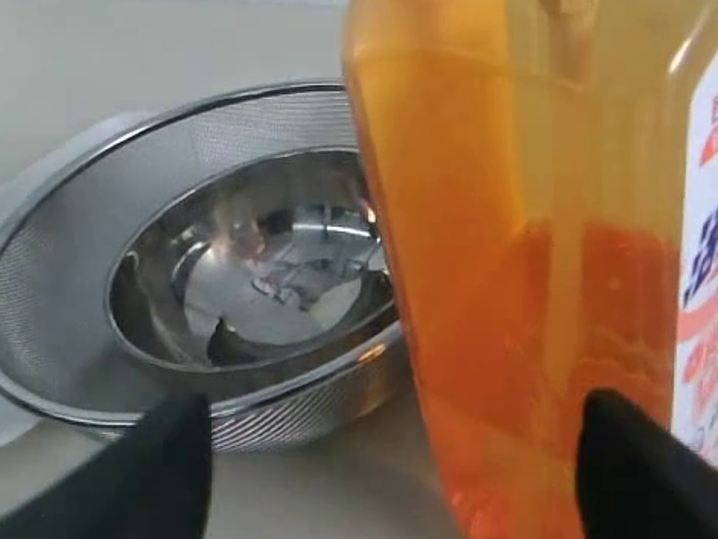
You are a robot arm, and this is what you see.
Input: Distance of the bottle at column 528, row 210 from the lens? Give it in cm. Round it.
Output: 15
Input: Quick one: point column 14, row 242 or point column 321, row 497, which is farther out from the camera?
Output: point column 14, row 242
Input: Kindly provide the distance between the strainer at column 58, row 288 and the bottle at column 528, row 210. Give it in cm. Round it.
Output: 26
